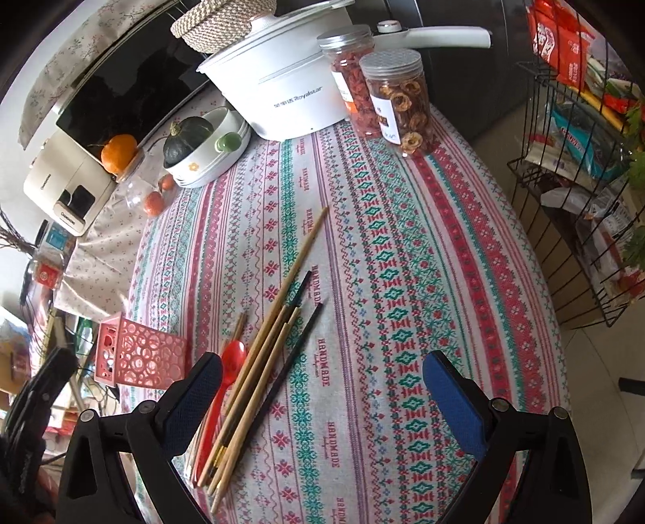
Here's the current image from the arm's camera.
I need to know if pixel [260, 412] is closer than 50 centimetres to the camera.
yep
At what distance from the camera does pixel [170, 219] appear? Round it.
39 centimetres
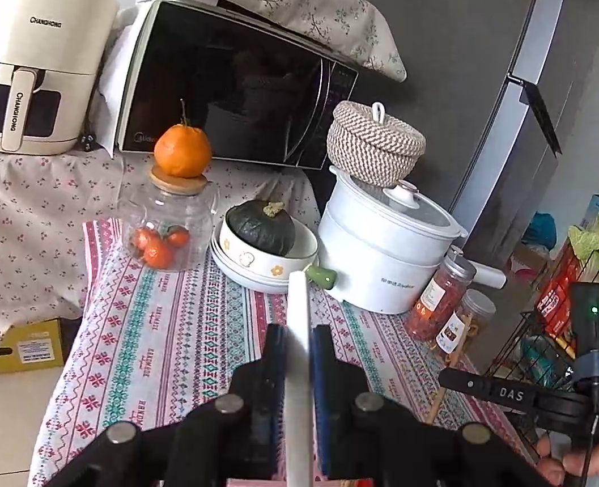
I need to know if pixel [393, 16] is closer than 200 centimetres to the camera.
yep
At what distance from the camera does pixel [345, 139] appear? Round it.
54 centimetres
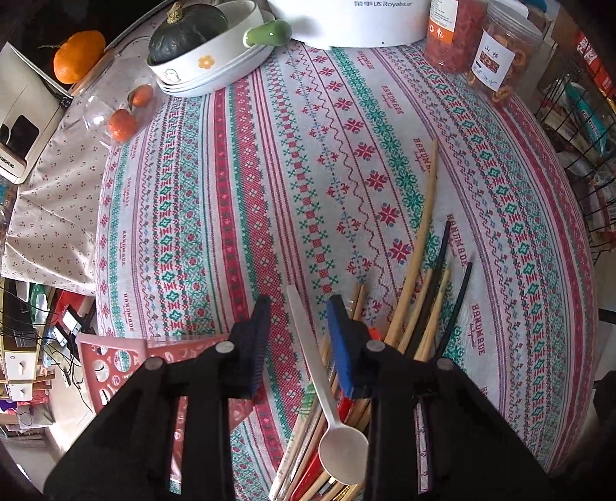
I need to know if pixel [333, 376] is closer than 9 centimetres to the camera.
nope
At what distance from the camera does pixel [217, 117] appear? Round it.
22 centimetres
